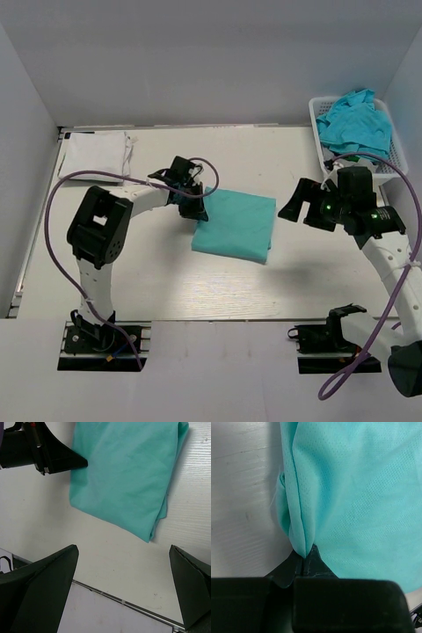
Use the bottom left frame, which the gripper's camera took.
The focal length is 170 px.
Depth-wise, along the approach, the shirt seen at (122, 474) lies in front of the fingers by 205 mm.
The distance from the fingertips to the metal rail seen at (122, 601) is 298 mm.
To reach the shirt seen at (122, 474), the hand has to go left.
